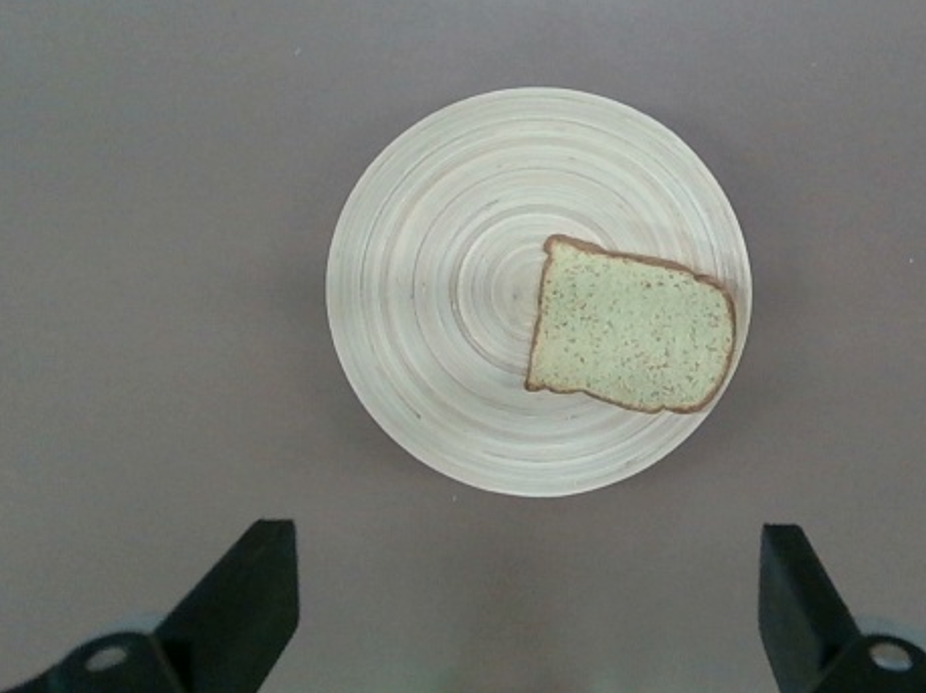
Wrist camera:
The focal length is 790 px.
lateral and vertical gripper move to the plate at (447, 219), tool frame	8.6 centimeters left, 4.5 centimeters up
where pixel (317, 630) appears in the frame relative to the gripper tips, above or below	below
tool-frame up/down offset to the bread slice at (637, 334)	3.5 centimeters down
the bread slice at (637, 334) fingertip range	38.8 centimeters
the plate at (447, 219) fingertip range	40.9 centimeters
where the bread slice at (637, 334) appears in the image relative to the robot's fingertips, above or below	above
